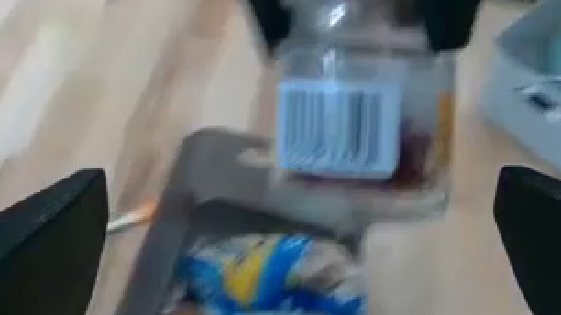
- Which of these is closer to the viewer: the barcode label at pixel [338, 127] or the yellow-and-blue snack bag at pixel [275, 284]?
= barcode label
